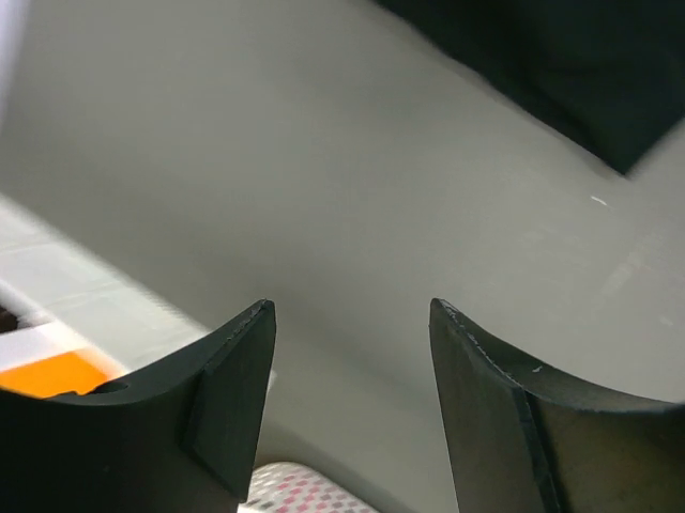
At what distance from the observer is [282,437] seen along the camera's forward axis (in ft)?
1.23

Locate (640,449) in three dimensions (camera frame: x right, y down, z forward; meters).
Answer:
(0.031, 0.021, 0.044)

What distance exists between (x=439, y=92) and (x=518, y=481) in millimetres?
260

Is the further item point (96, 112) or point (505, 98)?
point (96, 112)

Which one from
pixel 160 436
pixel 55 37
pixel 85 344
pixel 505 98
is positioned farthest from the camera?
pixel 55 37

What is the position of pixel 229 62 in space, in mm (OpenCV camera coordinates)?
(-89, -147, 313)

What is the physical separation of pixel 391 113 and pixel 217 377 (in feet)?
0.81

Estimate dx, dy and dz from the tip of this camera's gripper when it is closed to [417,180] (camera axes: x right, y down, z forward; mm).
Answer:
(49, -74, 147)

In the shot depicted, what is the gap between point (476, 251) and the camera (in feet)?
0.97

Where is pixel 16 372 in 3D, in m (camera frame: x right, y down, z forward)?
(-0.221, 0.077, 0.276)

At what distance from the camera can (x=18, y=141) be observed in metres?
0.38

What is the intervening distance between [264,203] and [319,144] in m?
0.06

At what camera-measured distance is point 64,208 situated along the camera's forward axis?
0.38 m

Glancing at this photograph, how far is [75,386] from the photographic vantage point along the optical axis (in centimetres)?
32.1

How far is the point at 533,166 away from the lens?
0.903 feet

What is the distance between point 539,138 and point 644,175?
0.07 metres

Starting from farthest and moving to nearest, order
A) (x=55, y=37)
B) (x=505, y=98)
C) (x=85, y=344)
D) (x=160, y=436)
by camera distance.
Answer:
(x=55, y=37), (x=85, y=344), (x=505, y=98), (x=160, y=436)

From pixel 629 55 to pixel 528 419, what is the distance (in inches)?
9.97

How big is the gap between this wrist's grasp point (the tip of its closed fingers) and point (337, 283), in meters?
0.18

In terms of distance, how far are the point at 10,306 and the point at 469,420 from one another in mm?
348

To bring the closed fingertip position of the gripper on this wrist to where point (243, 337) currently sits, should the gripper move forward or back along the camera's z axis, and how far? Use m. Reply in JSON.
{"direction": "back", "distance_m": 0.040}

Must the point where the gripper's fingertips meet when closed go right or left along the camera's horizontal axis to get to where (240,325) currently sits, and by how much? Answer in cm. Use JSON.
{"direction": "left", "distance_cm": 3.1}

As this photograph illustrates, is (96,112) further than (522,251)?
Yes

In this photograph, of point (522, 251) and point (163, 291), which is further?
point (163, 291)

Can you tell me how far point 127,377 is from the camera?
82 mm

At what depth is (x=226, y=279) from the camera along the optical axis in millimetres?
355

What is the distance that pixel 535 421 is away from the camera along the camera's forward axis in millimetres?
62
